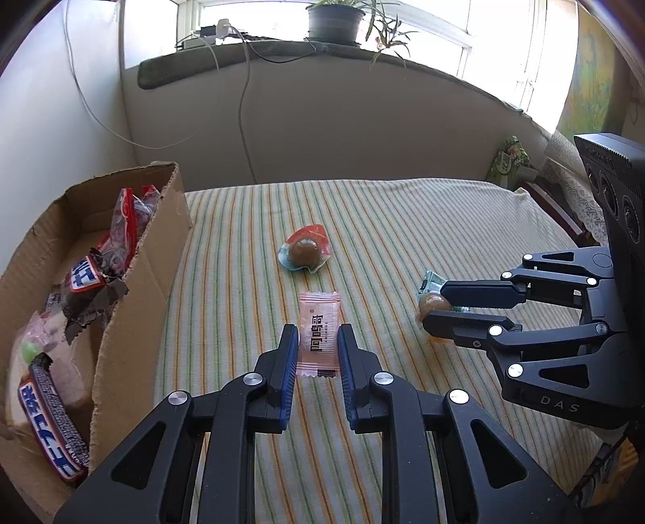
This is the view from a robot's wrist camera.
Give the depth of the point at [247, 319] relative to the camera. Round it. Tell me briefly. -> 0.16m or so.
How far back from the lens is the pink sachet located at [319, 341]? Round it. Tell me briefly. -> It's roughly 0.12m from the lens.
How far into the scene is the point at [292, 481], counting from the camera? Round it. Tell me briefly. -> 0.09m, roughly.
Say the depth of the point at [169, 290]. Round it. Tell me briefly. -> 0.16m from the camera.
